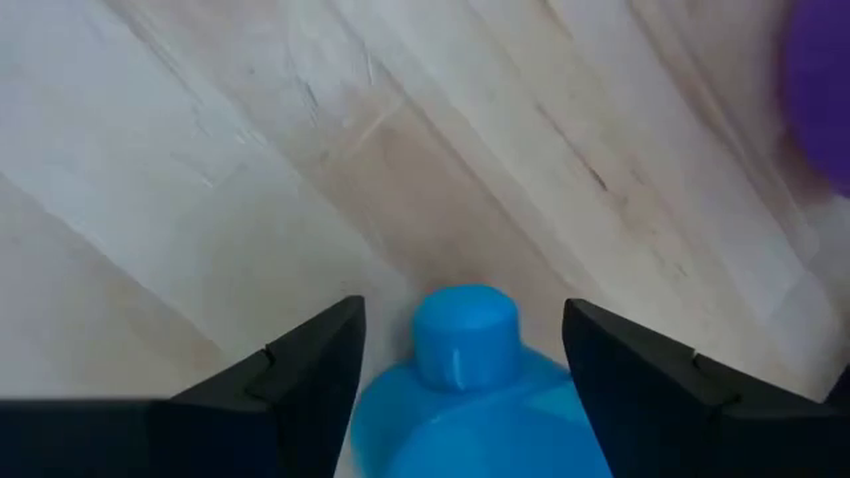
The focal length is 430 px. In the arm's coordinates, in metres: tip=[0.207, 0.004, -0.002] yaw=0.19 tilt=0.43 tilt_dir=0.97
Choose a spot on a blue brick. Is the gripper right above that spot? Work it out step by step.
Blue brick: at (464, 397)
Spot straight below the gripper: (466, 314)
Offset right in the image ~ -0.005 m
Offset up in the image ~ -0.017 m
Image right, in the arm's axes = (cos(yaw), sin(yaw)) = (cos(0.19), sin(0.19)) = (0.982, 0.189)
Image up, in the arm's axes = (-sin(yaw), cos(yaw)) = (-0.189, 0.982)
Move = offset right * image right + offset up * image up = -0.005 * (0.982, 0.189) + (-0.017) * (-0.189, 0.982) = (-0.002, -0.018) m
Target = tip + move = (0.207, 0.004) + (-0.002, -0.018) = (0.205, -0.014) m
Length of the move = sqrt((-0.002)**2 + (-0.018)**2) = 0.018 m
Lined up (within 0.02 m)? 0.018 < 0.02, so yes
